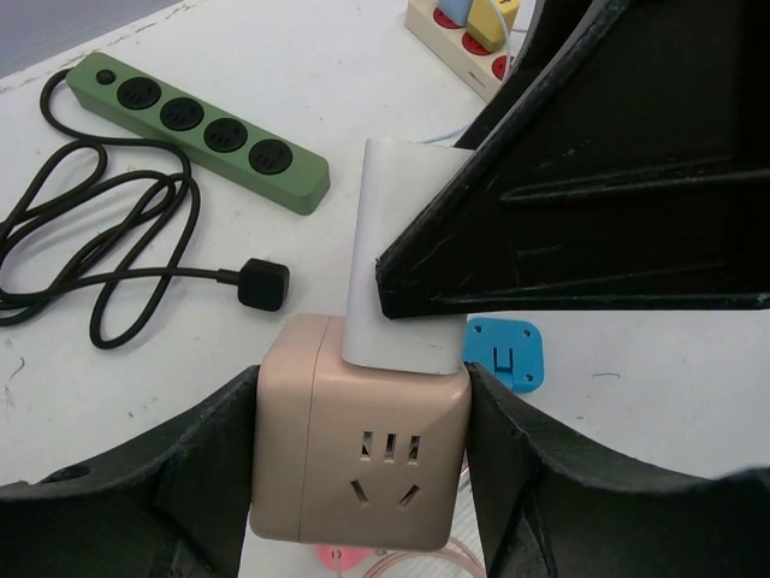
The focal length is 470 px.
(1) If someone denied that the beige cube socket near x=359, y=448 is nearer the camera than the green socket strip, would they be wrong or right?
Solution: Wrong.
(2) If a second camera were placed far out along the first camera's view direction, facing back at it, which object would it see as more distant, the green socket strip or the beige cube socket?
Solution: The beige cube socket.
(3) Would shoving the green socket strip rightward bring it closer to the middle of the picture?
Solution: Yes.
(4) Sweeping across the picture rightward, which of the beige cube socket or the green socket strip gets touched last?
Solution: The beige cube socket.
